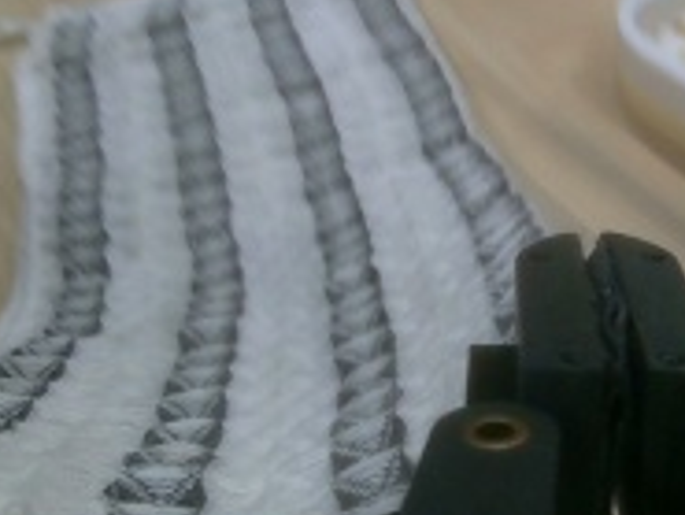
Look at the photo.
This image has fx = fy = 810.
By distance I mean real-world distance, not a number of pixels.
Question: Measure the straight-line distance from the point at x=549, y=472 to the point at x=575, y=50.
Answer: 21.4 centimeters

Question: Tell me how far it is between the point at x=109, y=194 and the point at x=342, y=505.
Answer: 13.1 centimeters

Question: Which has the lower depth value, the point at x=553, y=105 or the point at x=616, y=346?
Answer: The point at x=616, y=346

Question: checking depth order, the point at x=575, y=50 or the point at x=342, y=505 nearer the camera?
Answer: The point at x=342, y=505

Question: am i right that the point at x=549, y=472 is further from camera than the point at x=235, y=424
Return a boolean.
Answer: False

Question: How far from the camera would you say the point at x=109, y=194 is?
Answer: 26.5 centimeters

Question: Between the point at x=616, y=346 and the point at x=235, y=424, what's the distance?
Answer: 13.6 centimeters

